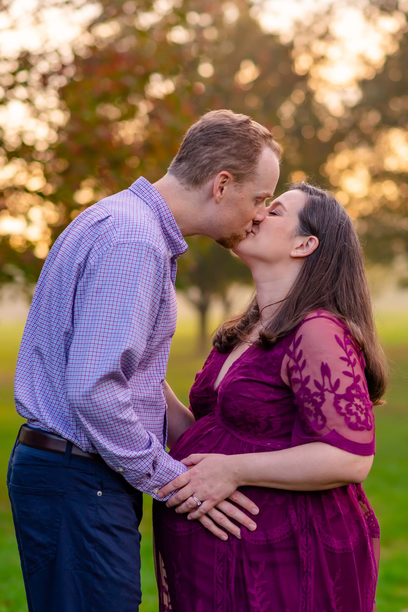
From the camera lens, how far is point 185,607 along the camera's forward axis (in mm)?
2439

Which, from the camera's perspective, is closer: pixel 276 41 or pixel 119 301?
pixel 119 301

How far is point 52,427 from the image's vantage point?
2.24m

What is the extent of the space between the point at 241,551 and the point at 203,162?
5.18 feet

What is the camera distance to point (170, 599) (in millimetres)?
2555

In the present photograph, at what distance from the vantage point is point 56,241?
2.44 m

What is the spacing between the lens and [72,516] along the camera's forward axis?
2230mm

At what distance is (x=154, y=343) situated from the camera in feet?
7.65

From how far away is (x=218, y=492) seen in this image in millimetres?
2357

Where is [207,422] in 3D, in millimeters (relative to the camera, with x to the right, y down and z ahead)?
(18, 530, 2709)

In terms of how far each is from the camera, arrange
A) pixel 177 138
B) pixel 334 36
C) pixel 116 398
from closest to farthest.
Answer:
pixel 116 398 < pixel 177 138 < pixel 334 36

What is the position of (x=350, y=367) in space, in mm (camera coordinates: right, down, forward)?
(556, 233, 2254)

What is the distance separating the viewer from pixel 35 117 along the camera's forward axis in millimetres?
6273

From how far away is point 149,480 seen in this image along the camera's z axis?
229cm

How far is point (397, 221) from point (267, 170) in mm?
15935

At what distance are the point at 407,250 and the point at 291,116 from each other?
562 cm

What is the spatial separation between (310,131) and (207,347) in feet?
46.1

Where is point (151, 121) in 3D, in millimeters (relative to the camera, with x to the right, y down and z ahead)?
(-646, -2248, 7270)

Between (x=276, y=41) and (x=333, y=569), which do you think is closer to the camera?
(x=333, y=569)

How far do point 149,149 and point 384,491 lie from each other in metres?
5.25

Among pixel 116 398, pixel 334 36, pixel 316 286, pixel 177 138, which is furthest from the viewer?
pixel 334 36

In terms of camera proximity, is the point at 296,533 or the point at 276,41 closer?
the point at 296,533

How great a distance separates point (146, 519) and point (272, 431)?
17.3 ft
